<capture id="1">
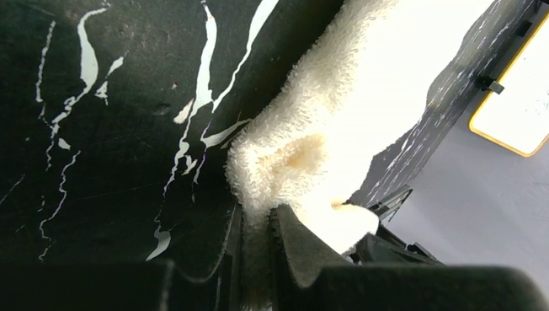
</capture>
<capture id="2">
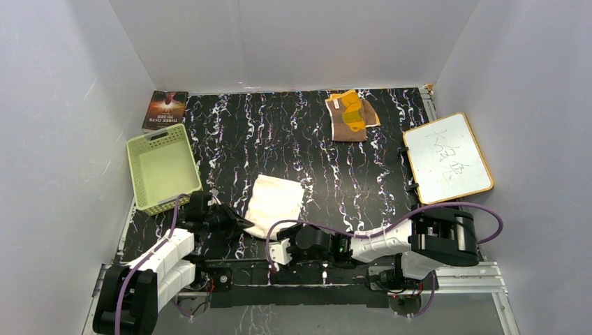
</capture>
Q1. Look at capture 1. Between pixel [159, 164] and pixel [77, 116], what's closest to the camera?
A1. Pixel [77, 116]

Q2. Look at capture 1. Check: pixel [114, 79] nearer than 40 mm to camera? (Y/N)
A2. N

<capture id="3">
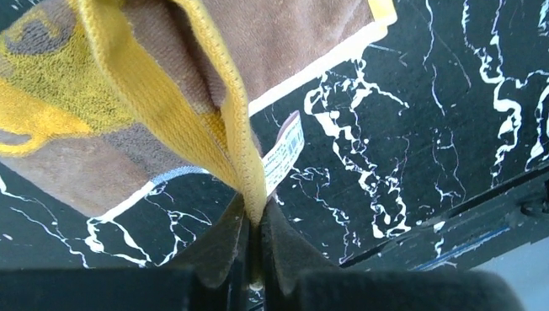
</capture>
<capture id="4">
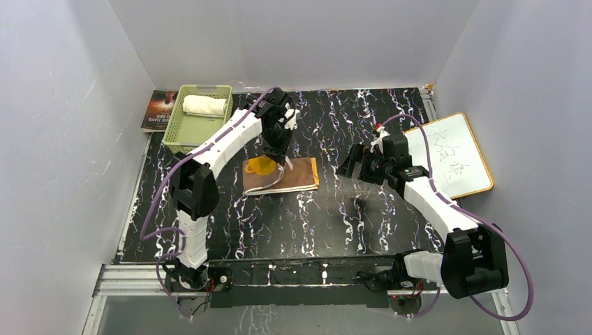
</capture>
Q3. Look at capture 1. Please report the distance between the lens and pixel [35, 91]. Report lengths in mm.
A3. Approx. 63 mm

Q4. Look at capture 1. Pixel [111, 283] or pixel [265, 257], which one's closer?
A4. Pixel [111, 283]

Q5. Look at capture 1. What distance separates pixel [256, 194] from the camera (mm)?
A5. Approx. 124 mm

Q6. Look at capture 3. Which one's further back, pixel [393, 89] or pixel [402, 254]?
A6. Pixel [402, 254]

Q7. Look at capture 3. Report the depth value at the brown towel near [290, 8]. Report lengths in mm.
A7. Approx. 219 mm

